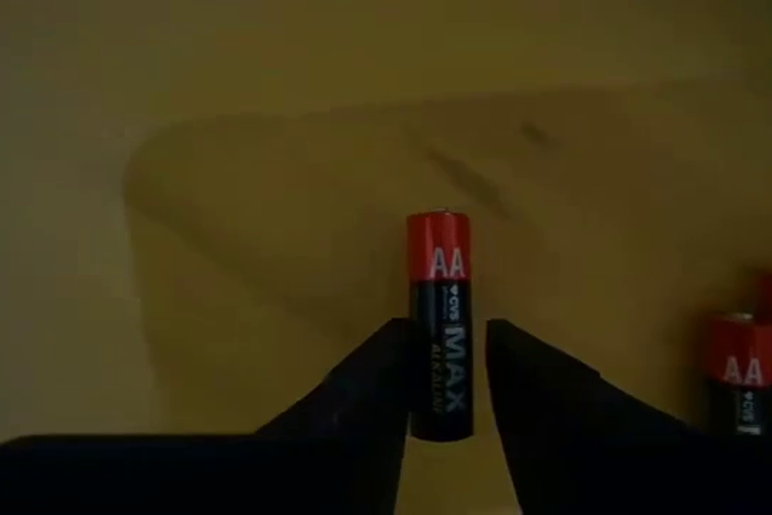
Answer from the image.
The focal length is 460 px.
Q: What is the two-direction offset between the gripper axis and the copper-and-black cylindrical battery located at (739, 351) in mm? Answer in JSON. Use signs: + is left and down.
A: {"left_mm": -71, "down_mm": 4}
